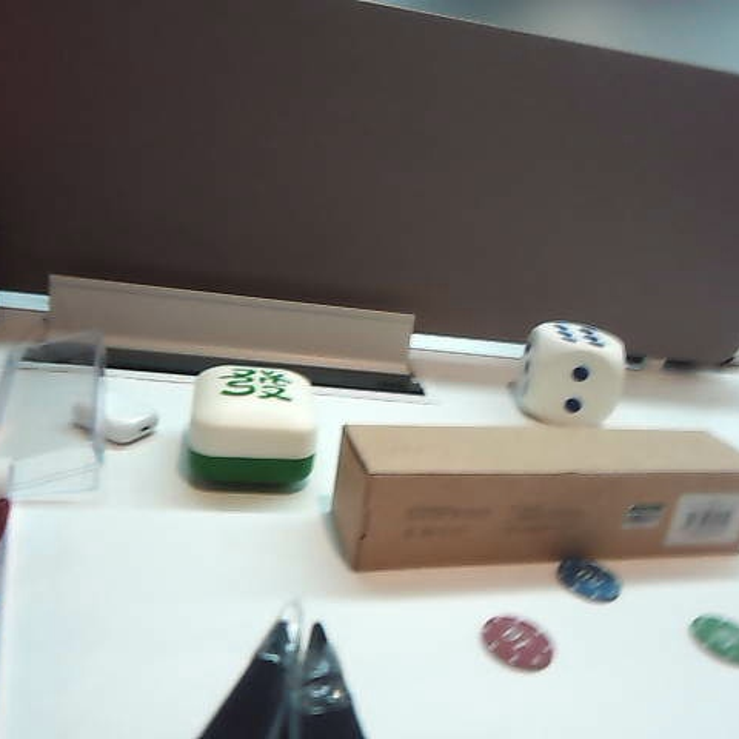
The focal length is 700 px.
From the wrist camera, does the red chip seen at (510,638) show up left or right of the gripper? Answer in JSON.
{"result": "right"}

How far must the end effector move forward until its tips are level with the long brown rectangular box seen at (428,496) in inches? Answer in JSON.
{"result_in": 10.2}

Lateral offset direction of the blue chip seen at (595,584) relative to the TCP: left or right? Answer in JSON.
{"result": "right"}

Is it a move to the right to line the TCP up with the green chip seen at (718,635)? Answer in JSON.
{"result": true}

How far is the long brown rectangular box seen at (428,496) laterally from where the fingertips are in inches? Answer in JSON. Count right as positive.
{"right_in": 1.8}

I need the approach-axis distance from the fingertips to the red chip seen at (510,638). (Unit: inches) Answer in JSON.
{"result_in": 7.8}

